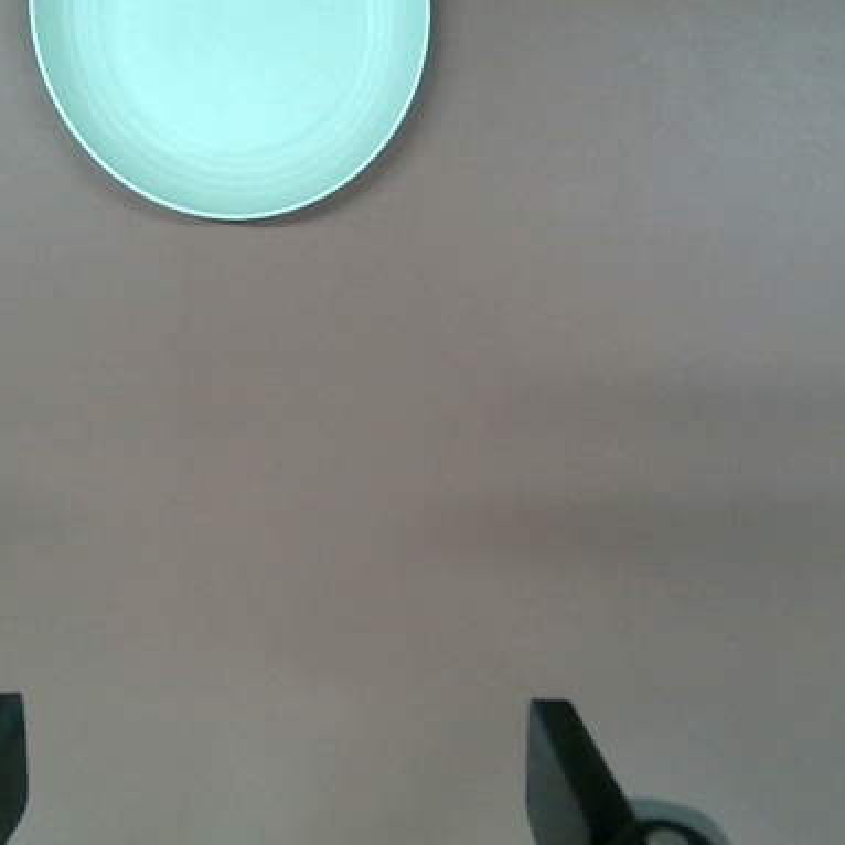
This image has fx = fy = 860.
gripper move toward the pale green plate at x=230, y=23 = Left 5.1 cm, up 24.6 cm and forward 37.0 cm
